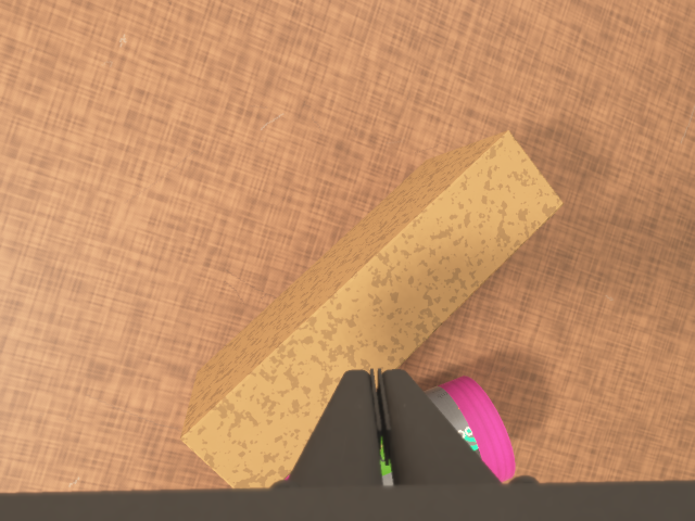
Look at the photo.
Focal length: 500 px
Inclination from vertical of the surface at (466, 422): 51 deg
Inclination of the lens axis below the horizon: 77 deg
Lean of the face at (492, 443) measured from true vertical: 78 deg
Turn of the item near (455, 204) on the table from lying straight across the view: 42 deg
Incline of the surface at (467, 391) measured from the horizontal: 71 deg
